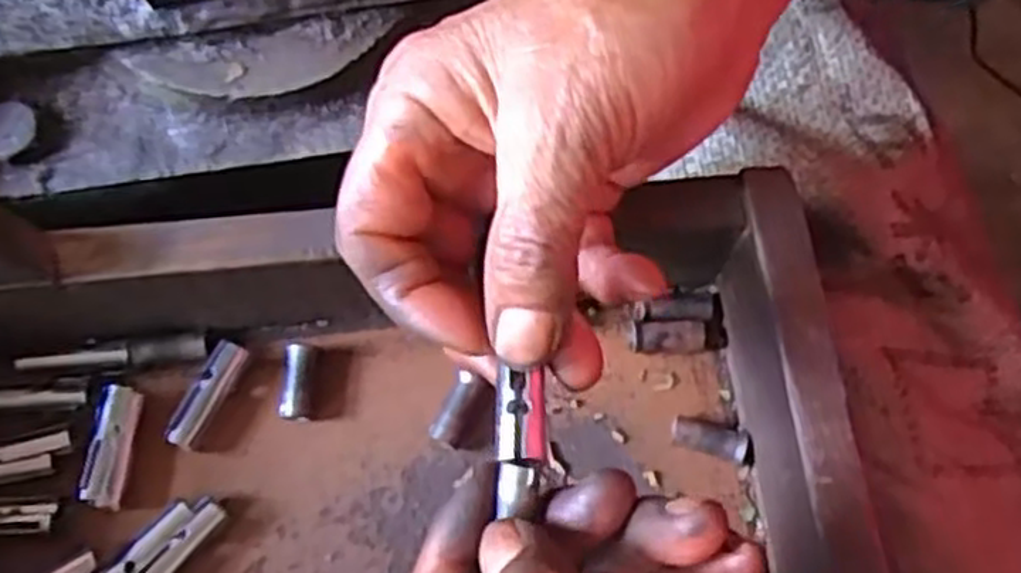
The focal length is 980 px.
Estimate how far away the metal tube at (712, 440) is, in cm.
32.2
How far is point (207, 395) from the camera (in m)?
0.317
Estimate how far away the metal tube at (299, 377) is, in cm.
32.1
